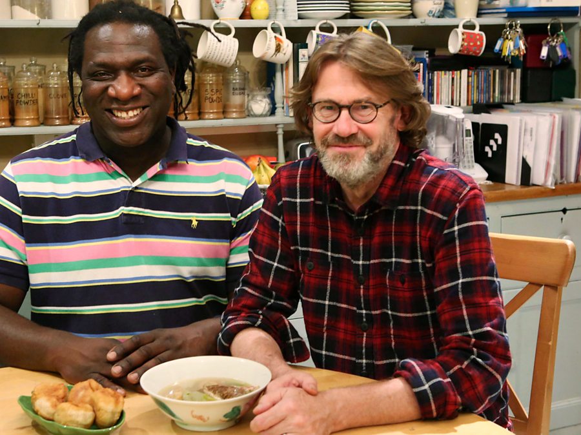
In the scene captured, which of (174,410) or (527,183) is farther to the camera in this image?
(527,183)

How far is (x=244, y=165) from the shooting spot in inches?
70.9

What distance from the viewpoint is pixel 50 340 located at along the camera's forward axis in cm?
142

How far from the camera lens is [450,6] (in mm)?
3291

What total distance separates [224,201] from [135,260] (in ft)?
0.75

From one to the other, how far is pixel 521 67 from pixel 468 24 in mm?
317

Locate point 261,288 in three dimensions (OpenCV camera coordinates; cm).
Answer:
(-6, 14, 155)

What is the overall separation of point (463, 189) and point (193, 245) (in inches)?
23.4

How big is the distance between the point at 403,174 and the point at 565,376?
1894 millimetres

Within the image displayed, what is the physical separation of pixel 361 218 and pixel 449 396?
0.38 metres

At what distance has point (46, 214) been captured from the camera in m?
1.64

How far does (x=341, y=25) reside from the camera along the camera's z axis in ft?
10.1

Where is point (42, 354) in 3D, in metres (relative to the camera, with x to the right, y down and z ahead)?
(-0.44, 0.24, 1.41)

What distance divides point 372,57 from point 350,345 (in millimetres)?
530

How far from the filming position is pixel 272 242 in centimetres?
157

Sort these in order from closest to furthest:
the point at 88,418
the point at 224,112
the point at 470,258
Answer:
the point at 88,418 < the point at 470,258 < the point at 224,112

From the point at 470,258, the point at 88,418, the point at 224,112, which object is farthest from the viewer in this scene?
the point at 224,112

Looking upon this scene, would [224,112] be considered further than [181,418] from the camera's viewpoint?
Yes

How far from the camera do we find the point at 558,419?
3.06m

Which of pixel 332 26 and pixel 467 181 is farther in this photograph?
pixel 332 26

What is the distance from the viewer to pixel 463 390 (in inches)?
49.6

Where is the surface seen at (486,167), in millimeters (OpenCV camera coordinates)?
(743, -191, 3127)

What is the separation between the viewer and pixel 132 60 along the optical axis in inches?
66.4
